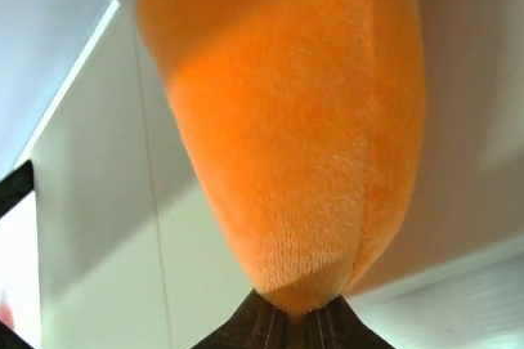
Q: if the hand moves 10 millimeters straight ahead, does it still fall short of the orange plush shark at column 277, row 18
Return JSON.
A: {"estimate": true}
